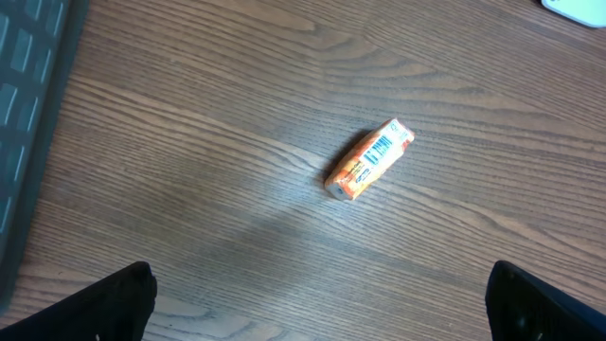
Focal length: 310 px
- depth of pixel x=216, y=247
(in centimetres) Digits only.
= 27.5
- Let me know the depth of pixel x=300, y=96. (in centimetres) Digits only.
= 29.4
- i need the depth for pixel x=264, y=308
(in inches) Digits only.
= 10.9
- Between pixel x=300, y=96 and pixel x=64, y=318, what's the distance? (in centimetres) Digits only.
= 25.7
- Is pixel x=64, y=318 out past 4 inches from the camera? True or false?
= False.
